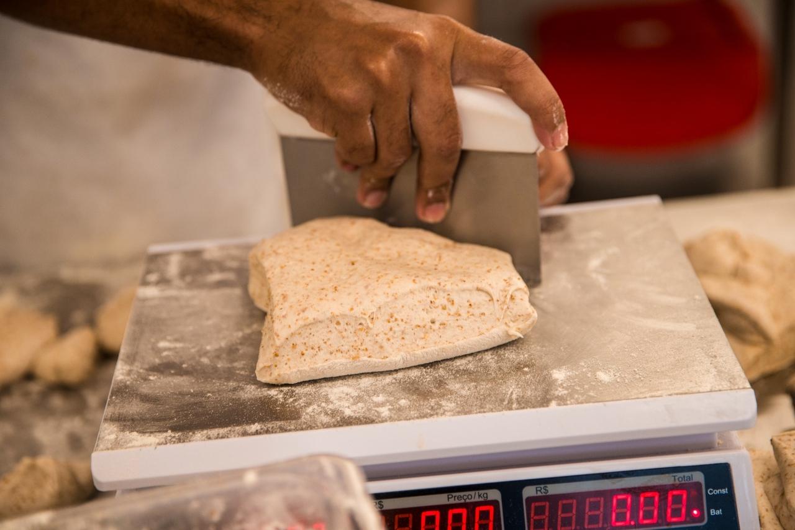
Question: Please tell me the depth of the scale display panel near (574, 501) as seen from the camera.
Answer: ~62.9 cm

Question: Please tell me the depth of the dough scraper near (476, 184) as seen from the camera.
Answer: ~72.9 cm

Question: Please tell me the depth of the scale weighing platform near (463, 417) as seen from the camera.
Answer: ~62.0 cm

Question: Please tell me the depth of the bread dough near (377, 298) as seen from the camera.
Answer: ~67.4 cm

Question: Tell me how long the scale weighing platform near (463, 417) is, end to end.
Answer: ~33.3 cm

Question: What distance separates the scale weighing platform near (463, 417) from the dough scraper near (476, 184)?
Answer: ~16.6 cm

